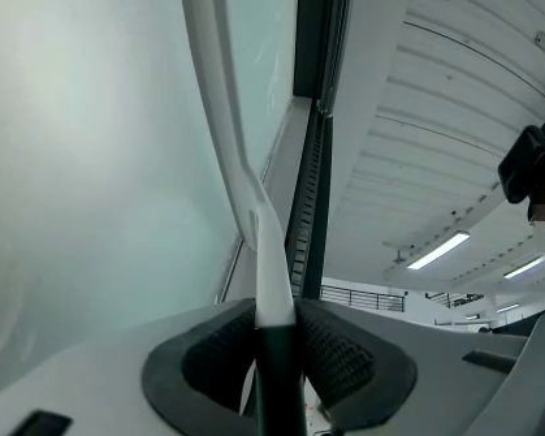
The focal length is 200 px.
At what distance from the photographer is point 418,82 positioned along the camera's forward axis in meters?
1.017

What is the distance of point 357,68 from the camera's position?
3.113 feet

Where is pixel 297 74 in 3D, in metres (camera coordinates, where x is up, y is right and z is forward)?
(0.367, 0.062, 0.429)

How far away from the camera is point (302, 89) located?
18.07 inches

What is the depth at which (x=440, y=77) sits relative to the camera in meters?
0.931

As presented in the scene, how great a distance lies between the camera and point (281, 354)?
94mm

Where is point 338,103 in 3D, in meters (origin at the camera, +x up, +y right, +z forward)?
(0.757, 0.439, 1.138)

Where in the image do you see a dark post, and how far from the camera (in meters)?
[319,31], 0.325 meters

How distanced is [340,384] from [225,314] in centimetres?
6.1

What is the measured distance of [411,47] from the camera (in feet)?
2.808

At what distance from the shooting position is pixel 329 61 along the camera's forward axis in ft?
1.204

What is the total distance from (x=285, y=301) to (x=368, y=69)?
140.2 cm

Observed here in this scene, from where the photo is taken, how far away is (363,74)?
97.6 centimetres
